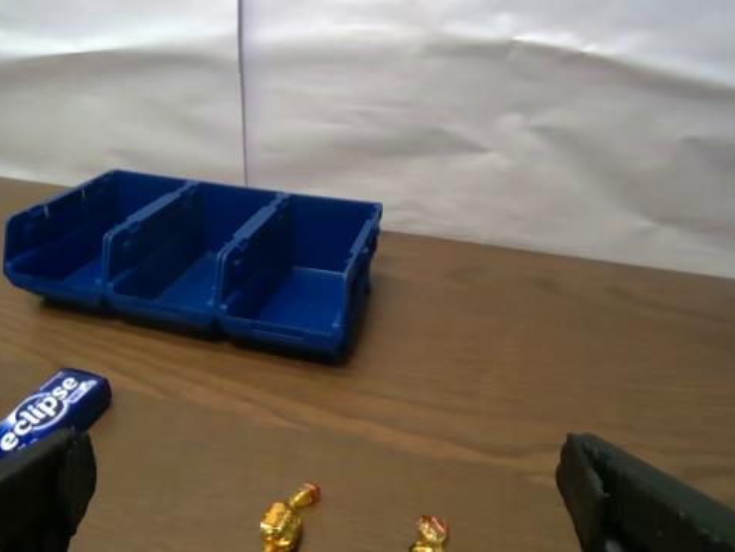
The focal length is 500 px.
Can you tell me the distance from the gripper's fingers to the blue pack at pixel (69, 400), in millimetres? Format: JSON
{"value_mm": 270}
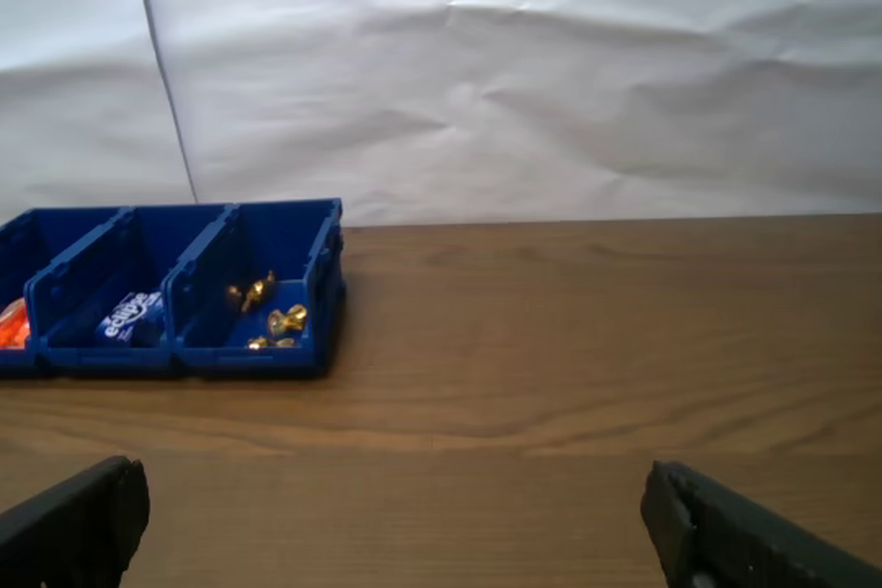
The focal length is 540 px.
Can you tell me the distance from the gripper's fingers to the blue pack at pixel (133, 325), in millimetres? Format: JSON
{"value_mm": 365}
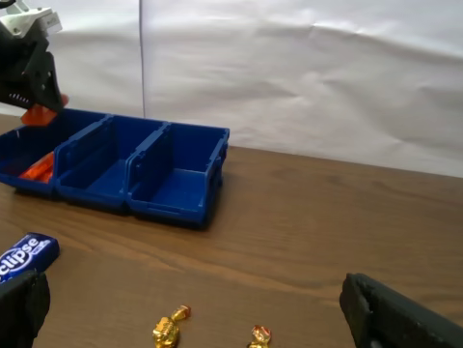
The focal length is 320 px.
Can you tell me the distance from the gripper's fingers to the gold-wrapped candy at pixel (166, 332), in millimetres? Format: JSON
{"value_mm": 193}
